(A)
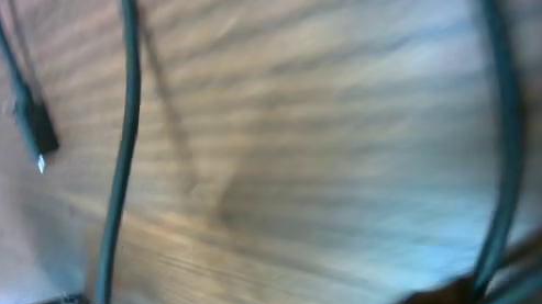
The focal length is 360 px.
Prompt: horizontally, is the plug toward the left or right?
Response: left

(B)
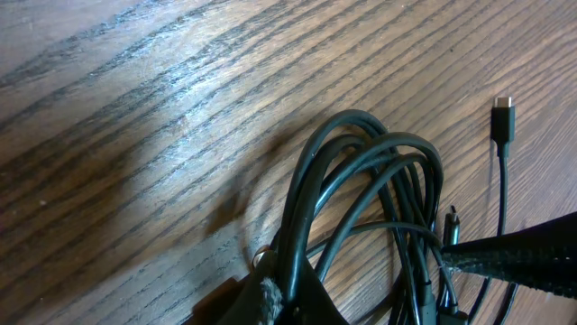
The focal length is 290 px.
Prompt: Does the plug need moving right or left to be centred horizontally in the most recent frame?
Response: left

